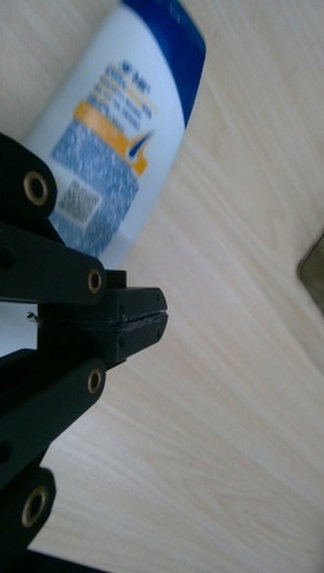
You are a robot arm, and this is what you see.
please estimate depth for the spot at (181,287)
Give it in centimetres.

18.2

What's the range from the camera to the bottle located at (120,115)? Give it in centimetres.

12.0

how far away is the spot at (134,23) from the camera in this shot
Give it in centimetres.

12.3

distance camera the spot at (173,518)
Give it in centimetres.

20.4

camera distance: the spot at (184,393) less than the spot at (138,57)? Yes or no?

No

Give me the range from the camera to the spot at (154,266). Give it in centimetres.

17.2

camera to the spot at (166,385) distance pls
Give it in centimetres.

18.7

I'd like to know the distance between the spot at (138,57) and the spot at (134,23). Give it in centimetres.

1.5

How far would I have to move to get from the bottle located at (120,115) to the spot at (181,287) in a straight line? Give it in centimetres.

9.9

